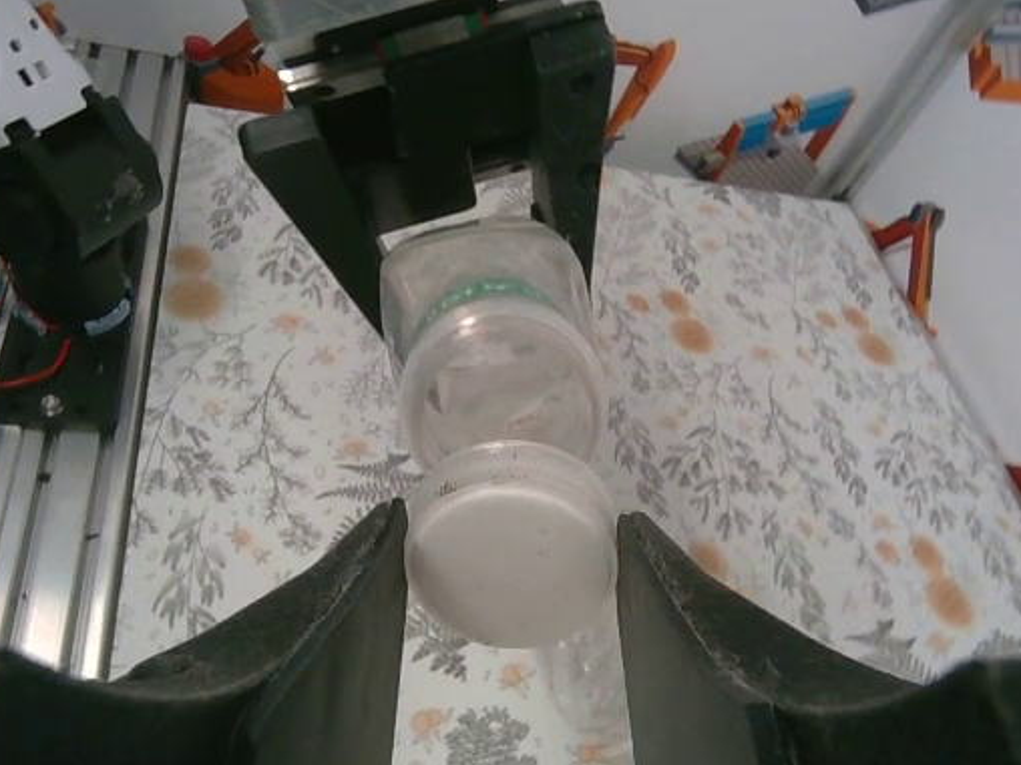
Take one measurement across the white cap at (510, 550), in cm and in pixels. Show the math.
True size ≈ 4.0 cm
Opposite edges: (507, 647), (515, 441)
Size in pixels = √((515 - 507)² + (647 - 441)²) = 206 px
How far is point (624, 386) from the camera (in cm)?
63.5
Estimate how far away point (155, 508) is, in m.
0.466
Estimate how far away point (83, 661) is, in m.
0.407
